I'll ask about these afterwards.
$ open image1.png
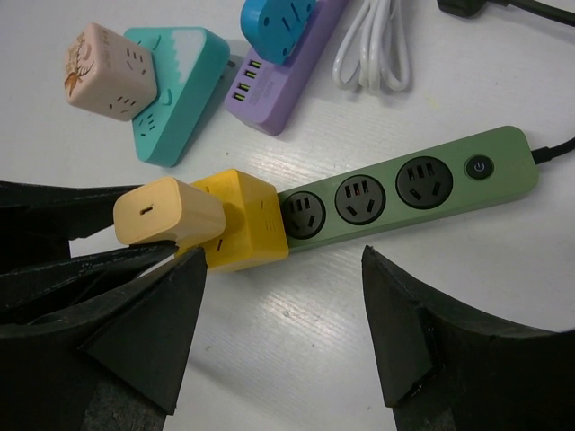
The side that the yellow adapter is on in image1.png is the left.
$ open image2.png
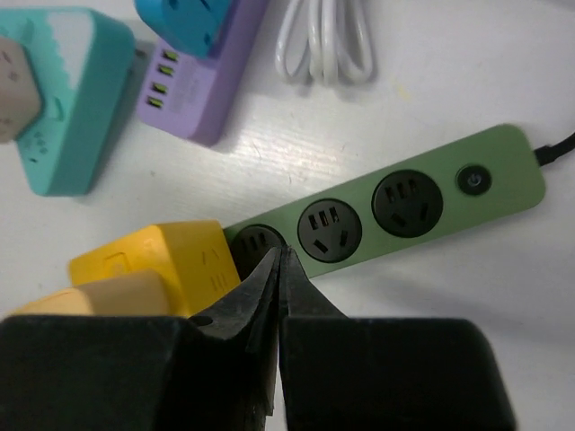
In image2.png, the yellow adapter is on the left.
